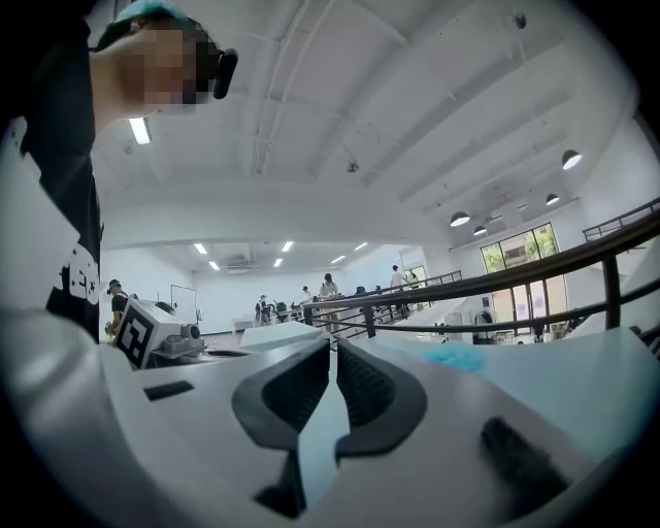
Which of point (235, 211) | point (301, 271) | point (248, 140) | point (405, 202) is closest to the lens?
point (248, 140)

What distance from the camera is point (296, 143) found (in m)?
2.264

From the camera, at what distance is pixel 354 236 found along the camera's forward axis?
11.546ft

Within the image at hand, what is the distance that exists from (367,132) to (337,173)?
44.30 inches

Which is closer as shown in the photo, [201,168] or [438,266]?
[201,168]

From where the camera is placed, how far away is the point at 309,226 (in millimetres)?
3012

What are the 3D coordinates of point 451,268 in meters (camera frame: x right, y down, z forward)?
(4.806, 0.142, 5.500)

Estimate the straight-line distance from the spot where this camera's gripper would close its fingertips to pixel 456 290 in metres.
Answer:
0.787

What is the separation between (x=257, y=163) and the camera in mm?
2315

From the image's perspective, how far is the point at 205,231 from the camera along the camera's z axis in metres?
2.045

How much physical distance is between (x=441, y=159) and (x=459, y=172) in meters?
0.796

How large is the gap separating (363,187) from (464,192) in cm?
341.0

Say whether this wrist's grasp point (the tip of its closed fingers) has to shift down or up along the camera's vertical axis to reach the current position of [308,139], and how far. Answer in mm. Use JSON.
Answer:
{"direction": "up", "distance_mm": 2269}

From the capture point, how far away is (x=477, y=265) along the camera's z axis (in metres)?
4.889

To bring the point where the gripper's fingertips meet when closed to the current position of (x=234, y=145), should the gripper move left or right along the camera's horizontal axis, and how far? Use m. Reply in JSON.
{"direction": "left", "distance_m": 1.601}

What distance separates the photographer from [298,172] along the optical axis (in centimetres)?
301.4

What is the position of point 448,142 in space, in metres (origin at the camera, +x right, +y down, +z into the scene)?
(2.646, -2.824, 2.563)

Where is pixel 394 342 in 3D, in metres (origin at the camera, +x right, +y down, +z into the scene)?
(0.340, 0.433, 0.787)

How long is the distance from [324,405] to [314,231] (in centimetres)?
288.4

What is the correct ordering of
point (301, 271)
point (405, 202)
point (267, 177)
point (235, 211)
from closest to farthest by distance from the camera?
point (235, 211), point (267, 177), point (405, 202), point (301, 271)

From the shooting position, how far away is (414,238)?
470.7cm

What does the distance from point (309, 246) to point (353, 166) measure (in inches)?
134.01

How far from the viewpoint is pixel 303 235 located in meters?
2.901

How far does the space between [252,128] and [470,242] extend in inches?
291.32

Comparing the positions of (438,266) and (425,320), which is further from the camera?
(438,266)

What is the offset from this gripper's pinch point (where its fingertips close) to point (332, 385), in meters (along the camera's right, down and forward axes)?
(0.004, 0.406, 0.405)
